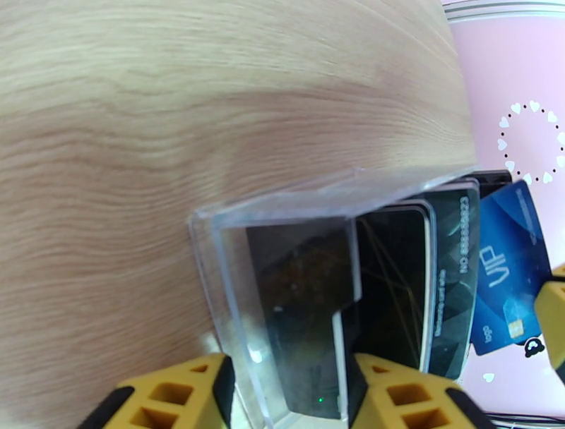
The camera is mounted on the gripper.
How far is the surface at (507, 328) from me, looking through this camera? I need it in centimeters.
Answer: 10.9
Is the surface at (90, 331) more in the foreground than the surface at (308, 87)? Write 1 for yes and 0 for no.
Answer: 1
how far is the surface at (507, 328) from the surface at (112, 214) in real life
I need it in centimeters.
Answer: 17.5
Checking: how far is the surface at (56, 332) from my camera right now? I need it in centimeters.
Answer: 5.7
What's the distance from my viewpoint to the surface at (442, 31)? I need it in centimeters.
Answer: 32.9
Could you estimate how far the surface at (168, 49) is from the camera? I need it in centimeters.
Answer: 7.6
